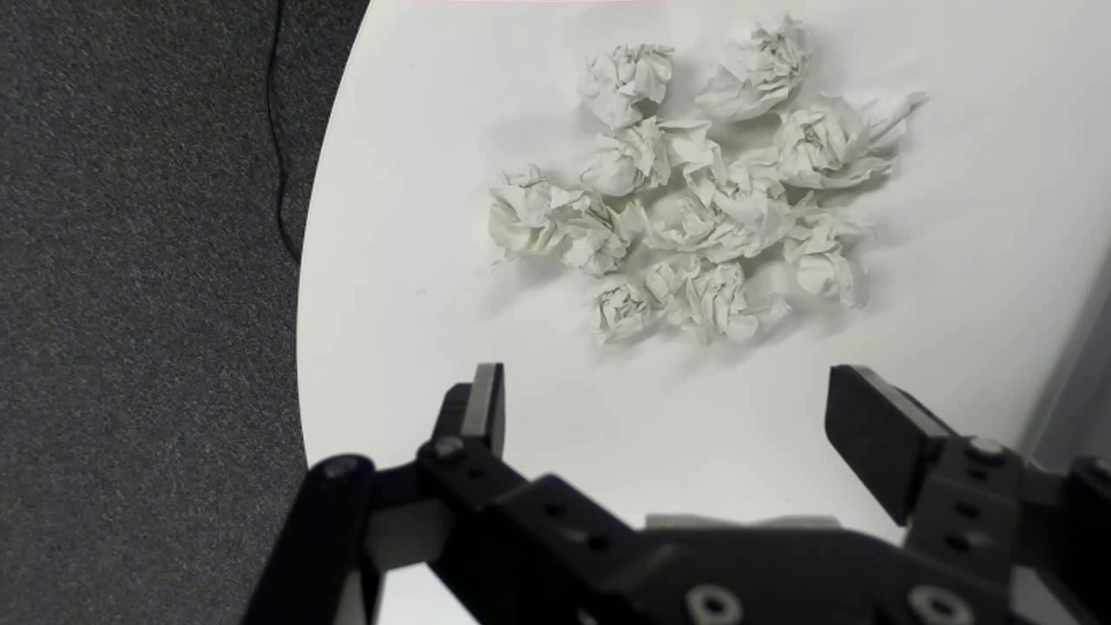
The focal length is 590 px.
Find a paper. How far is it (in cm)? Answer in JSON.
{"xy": [627, 76], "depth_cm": 29.8}
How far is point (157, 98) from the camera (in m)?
1.123
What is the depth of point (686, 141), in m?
0.312
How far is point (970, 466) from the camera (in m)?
0.106
